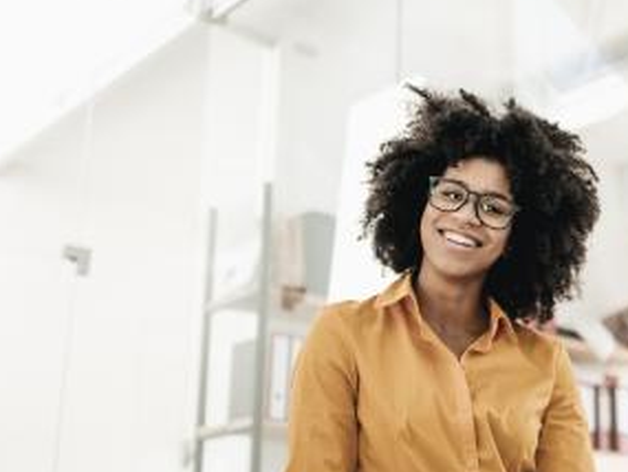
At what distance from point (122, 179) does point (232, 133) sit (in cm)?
51

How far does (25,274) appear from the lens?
10.7 ft

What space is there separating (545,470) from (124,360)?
2178 mm

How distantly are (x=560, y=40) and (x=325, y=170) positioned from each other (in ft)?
3.27

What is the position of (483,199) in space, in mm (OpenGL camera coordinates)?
(230, 49, -1510)

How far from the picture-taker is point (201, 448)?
3.62 metres

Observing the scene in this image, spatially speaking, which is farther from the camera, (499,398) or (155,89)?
(155,89)

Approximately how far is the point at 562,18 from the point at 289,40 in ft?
4.05

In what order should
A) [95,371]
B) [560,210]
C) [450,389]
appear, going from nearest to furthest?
[450,389] < [560,210] < [95,371]

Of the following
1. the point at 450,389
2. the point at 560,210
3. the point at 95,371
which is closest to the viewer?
the point at 450,389

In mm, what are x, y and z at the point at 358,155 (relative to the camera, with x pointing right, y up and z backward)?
(137, 245, -3446)

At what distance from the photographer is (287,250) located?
3644mm

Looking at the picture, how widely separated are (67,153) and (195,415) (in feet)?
2.94

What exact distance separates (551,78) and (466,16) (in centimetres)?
43

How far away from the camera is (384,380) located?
1.40 metres

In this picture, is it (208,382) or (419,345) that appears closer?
(419,345)

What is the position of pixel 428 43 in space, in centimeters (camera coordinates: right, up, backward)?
(33, 56, -323)

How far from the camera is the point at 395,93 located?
3294mm

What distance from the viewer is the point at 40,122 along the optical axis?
3.34 meters

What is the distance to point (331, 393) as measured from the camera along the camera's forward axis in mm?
1395

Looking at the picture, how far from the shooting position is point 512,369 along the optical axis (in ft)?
4.77

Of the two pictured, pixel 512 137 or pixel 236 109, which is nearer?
pixel 512 137

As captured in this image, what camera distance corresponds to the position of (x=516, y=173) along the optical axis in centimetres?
159
